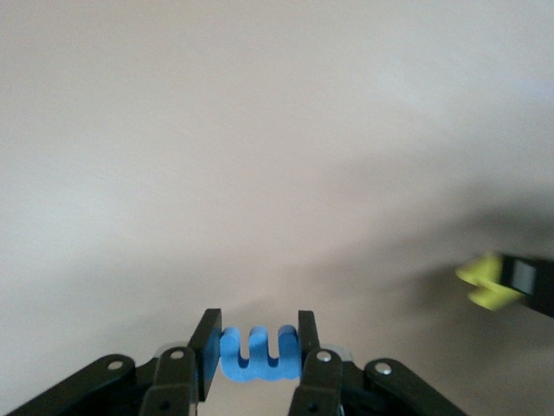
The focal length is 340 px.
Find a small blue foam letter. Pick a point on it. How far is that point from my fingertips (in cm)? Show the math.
Where the fingertips would meet: pixel (258, 338), depth: about 16.4 cm
Small blue foam letter: pixel (256, 354), depth: about 14.7 cm
Ahead = object depth - fingertip depth = 14.7 - 16.4 = -1.7 cm
Right of the fingertips: about 0.0 cm
Down from the fingertips: about 0.0 cm
Distance = sqrt(ahead^2 + right^2 + down^2) = sqrt((-1.7)^2 + 0.0^2 + 0.0^2) = 1.7 cm
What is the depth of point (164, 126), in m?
0.238
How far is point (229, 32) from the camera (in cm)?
23.0
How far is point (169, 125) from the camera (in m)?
0.237
